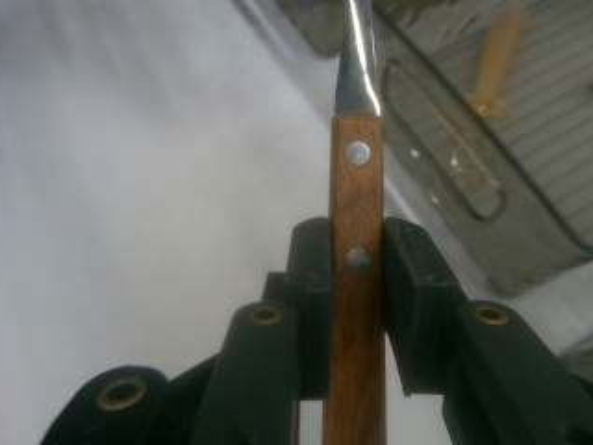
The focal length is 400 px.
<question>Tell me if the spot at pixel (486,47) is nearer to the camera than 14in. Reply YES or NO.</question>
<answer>YES</answer>
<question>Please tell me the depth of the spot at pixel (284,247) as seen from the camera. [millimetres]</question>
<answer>214mm</answer>
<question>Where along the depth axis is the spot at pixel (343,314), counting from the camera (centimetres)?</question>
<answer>8.6cm</answer>
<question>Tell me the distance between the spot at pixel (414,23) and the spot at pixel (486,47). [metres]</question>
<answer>0.048m</answer>
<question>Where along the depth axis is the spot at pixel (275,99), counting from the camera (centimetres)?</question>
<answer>25.1cm</answer>
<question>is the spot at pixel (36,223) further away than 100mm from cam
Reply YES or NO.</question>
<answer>YES</answer>
